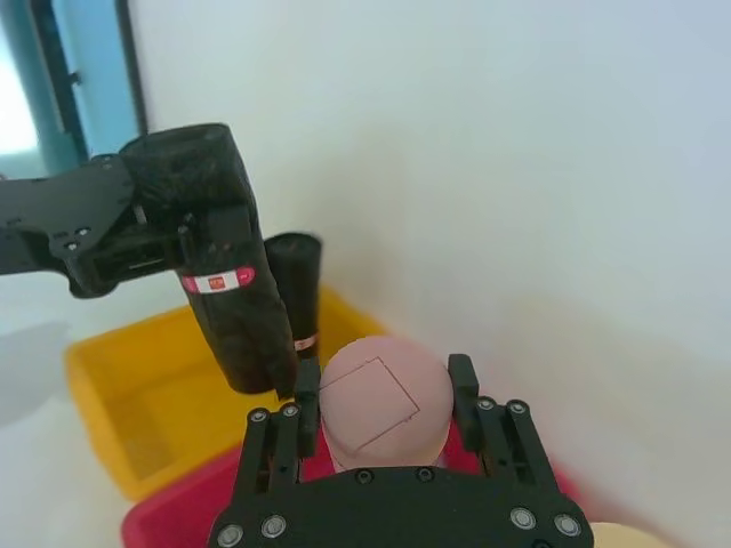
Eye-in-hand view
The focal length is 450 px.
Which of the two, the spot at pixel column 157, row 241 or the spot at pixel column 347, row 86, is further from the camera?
The spot at pixel column 347, row 86.

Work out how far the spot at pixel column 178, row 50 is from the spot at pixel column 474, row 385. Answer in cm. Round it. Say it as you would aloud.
Sixty-three centimetres.

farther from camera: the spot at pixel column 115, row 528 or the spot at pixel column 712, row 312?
The spot at pixel column 115, row 528.

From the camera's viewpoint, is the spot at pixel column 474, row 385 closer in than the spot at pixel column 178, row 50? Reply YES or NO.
YES.

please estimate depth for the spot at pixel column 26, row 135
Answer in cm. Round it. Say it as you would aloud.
One hundred forty-seven centimetres.

